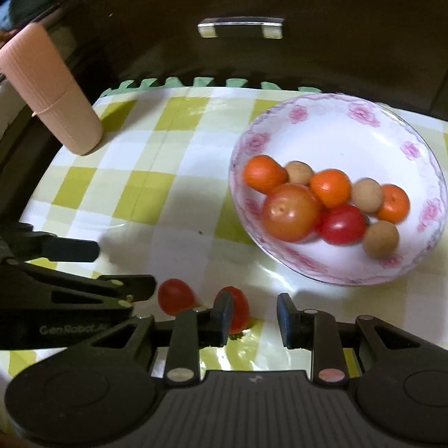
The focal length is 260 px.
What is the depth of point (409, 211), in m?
0.174
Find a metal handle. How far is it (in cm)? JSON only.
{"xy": [241, 27], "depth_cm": 19.5}
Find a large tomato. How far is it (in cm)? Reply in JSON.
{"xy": [289, 212], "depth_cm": 16.5}
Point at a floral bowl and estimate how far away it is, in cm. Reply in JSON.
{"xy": [339, 114], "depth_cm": 21.9}
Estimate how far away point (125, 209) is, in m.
0.231
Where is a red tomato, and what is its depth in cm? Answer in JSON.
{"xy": [342, 224], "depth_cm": 17.3}
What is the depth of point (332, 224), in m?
0.176
